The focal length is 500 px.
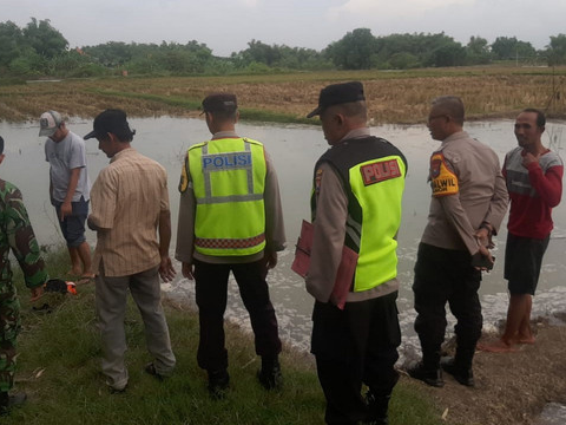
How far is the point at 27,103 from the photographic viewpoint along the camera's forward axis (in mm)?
24060

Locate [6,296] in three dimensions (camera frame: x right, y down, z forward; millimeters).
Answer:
(-1553, 474, 2720)

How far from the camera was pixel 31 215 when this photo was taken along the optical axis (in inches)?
290

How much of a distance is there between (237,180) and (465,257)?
1.57 m

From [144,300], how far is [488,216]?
7.56 feet

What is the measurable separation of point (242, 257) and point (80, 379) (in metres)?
1.43

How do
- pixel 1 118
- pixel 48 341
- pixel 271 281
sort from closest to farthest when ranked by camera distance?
pixel 48 341 < pixel 271 281 < pixel 1 118

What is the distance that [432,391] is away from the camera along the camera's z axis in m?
3.39

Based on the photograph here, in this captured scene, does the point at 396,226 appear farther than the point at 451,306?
No

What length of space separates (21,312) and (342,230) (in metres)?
3.32

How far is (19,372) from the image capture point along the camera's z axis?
3.39 meters

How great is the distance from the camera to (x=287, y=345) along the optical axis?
4.29m

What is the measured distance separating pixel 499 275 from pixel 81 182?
4.56 m

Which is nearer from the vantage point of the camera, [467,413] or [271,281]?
[467,413]

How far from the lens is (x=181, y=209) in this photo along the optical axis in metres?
2.90

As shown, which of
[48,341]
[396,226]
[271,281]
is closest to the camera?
[396,226]

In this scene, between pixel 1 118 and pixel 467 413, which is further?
pixel 1 118

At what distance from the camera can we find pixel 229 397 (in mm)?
2969

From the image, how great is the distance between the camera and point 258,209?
9.52 ft

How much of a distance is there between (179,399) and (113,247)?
3.21 ft

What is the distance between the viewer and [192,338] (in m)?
3.95

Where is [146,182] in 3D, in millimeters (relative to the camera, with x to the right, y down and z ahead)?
(-827, -182, 2983)

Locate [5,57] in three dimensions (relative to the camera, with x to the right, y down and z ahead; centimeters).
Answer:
(-3444, -1924, 6004)
